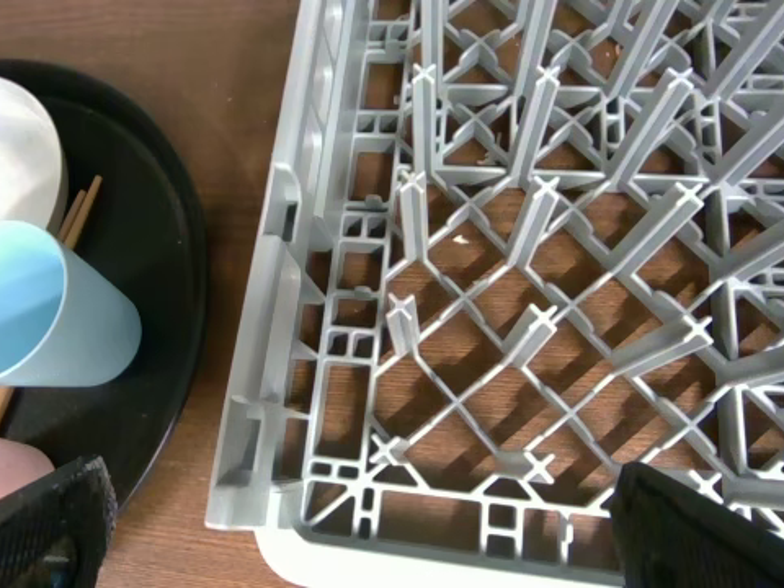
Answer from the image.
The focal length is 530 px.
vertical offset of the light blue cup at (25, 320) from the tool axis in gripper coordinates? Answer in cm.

down: 6.1 centimetres

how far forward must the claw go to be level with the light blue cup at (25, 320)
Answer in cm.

17.9 centimetres

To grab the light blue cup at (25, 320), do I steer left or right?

left

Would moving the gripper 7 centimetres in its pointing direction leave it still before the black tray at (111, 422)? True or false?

true

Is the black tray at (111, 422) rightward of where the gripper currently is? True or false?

false

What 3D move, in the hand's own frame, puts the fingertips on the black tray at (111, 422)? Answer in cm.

left: 14.1 centimetres; down: 12.0 centimetres; forward: 16.9 centimetres

